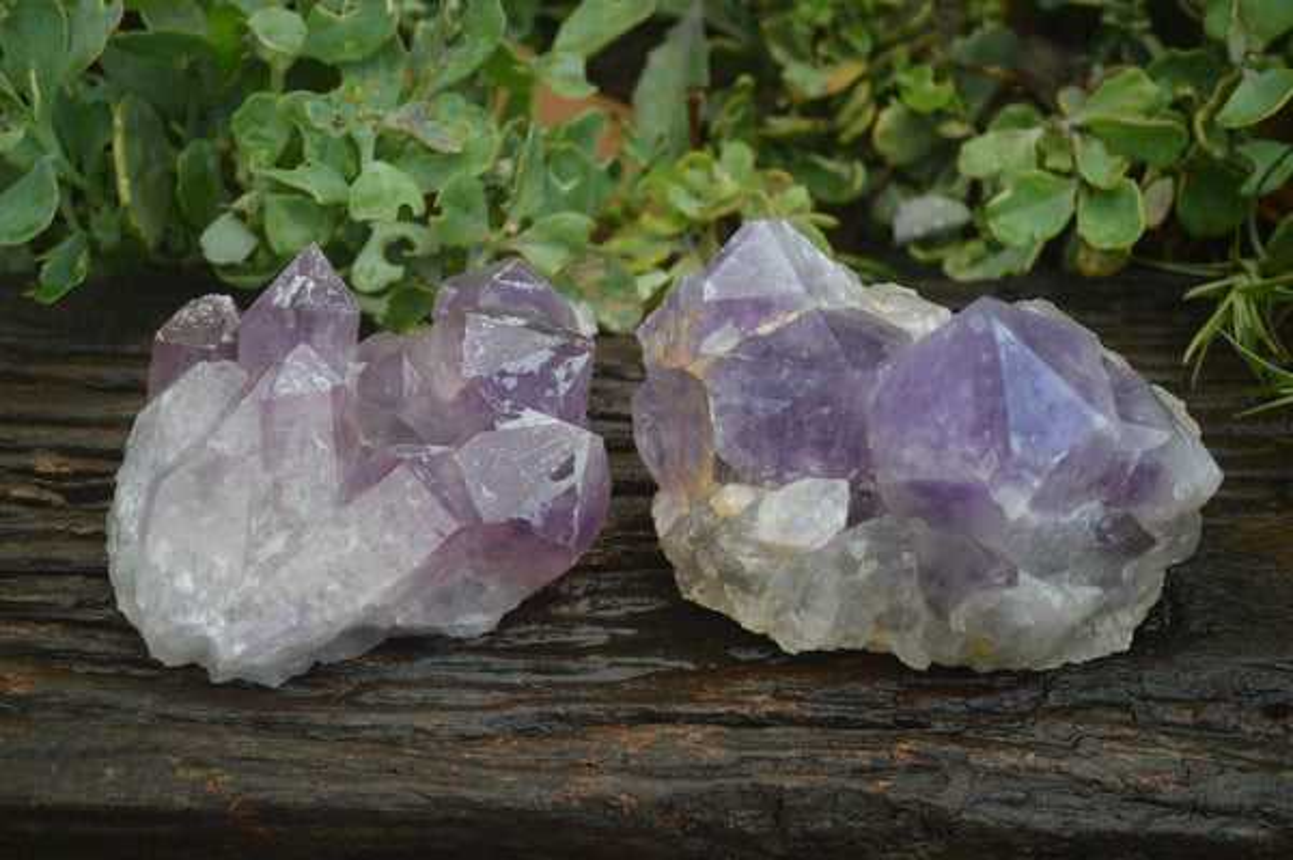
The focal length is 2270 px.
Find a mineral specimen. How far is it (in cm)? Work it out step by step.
Pixel: (906, 466)
Opposite edges: (643, 389), (1190, 552)
Apparent span = sqrt((1190 - 643)^2 + (552 - 389)^2) = 571 px
Real span ≈ 12.3 cm
Depth = focal length * real span / apparent span = 2270 * 12.3 / 571 = 48.9 cm
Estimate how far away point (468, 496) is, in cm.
49.5
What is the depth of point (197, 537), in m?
0.48
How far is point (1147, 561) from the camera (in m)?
0.49
